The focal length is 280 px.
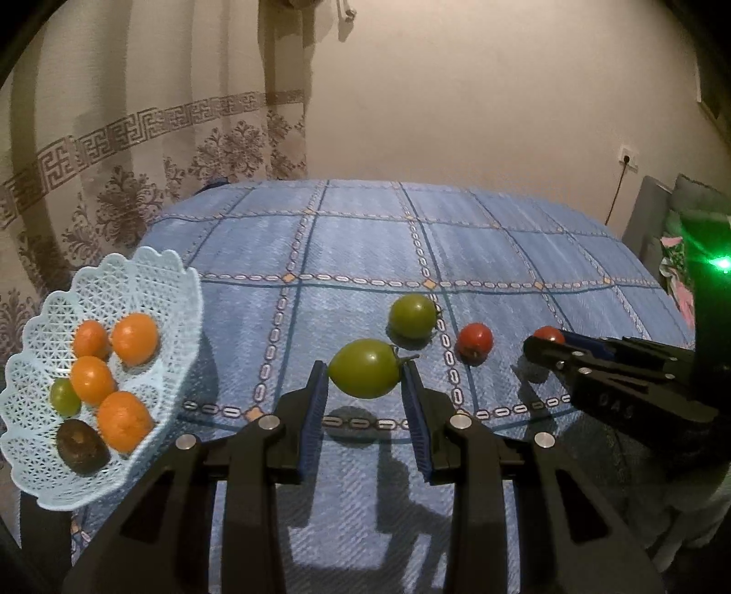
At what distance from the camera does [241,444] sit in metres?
0.065

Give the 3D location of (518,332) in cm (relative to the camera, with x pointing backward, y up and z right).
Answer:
(-21.5, -2.7, 13.4)

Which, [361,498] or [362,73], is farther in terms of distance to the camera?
[362,73]

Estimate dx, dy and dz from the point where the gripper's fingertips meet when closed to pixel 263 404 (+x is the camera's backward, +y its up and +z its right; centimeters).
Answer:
(-2.8, -3.0, -6.1)

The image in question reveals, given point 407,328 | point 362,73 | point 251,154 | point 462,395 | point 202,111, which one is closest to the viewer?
point 462,395

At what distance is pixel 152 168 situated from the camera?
0.302m

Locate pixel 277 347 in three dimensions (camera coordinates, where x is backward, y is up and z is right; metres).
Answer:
(-0.192, -0.034, -0.061)

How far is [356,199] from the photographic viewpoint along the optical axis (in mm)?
386

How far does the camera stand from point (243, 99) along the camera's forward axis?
0.485 metres

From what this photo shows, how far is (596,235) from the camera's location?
35.7 cm

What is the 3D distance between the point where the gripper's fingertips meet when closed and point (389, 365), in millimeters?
19

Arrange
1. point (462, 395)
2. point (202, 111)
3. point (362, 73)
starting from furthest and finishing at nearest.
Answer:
point (362, 73), point (202, 111), point (462, 395)

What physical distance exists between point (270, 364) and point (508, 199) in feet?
1.595

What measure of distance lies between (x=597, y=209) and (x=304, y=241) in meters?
1.485

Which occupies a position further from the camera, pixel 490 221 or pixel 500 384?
pixel 490 221

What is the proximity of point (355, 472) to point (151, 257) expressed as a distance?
219 millimetres

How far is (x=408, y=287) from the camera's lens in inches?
9.89

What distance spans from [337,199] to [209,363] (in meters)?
0.290

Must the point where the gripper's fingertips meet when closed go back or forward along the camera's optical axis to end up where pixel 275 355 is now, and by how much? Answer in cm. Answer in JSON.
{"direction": "forward", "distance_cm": 5.6}

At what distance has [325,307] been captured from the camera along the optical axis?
22.4 cm

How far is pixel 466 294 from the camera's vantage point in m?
0.246

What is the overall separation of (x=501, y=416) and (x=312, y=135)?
1091mm

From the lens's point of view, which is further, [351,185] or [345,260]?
[351,185]

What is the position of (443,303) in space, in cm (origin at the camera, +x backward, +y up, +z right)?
(-23.7, -0.2, 7.0)

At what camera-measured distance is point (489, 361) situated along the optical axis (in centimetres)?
19.3

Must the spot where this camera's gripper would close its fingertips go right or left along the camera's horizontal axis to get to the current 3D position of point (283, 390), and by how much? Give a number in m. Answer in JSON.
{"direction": "left", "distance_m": 0.050}

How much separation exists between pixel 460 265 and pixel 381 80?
3.024 feet
